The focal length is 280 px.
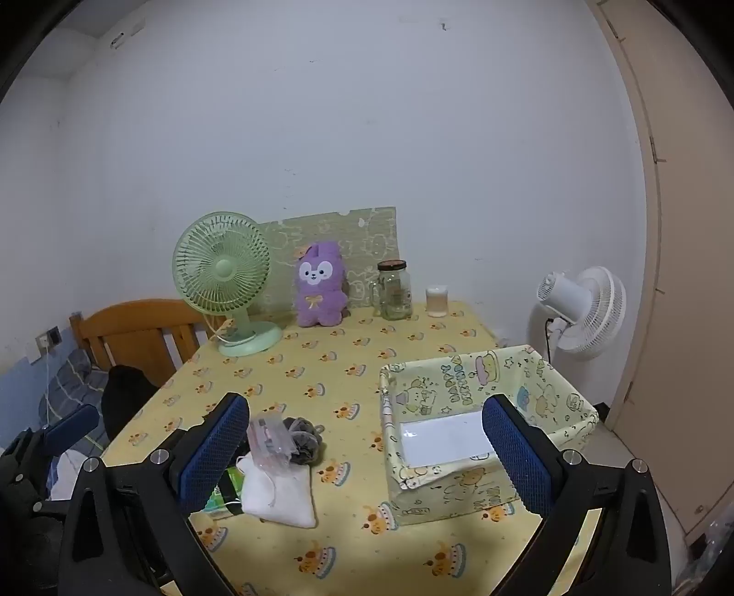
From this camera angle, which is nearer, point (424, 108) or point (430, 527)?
point (430, 527)

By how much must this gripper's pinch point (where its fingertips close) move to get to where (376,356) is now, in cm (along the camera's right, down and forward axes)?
(2.3, 4.4, 42.5)

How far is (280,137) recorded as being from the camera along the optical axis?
0.655 m

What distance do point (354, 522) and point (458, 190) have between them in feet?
2.576

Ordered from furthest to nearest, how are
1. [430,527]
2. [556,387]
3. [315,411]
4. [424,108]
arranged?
[424,108]
[315,411]
[556,387]
[430,527]

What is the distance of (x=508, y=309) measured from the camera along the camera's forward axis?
82.8 cm

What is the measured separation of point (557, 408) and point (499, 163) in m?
0.718

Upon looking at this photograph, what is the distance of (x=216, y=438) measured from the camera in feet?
0.255

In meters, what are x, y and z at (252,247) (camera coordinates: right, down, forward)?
(-0.232, -0.141, 0.541)

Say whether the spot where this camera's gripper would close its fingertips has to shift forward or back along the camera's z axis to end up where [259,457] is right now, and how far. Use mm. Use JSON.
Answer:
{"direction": "forward", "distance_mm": 120}

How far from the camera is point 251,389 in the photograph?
47.9 centimetres

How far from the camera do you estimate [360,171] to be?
27.48 inches

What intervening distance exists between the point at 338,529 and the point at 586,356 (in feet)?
2.471

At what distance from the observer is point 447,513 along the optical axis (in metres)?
0.207

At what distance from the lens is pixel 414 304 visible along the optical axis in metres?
0.811

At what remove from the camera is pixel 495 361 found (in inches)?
12.67

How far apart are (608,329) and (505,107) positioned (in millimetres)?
699

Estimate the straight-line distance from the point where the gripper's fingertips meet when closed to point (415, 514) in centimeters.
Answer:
16.3

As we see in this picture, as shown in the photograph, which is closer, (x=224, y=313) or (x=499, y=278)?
(x=224, y=313)

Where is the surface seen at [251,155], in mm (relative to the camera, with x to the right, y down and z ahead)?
(-324, -459, 671)

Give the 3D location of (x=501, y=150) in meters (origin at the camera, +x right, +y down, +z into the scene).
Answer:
(0.400, -0.484, 0.656)

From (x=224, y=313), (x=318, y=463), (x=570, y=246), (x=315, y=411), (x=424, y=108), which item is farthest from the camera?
(x=570, y=246)

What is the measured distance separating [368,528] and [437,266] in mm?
696

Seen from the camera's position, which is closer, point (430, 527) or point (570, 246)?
point (430, 527)

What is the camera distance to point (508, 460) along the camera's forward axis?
0.264ft

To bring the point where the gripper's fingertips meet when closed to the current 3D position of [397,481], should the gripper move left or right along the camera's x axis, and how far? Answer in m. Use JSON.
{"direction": "right", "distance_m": 0.022}

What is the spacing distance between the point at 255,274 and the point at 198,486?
1.814 feet
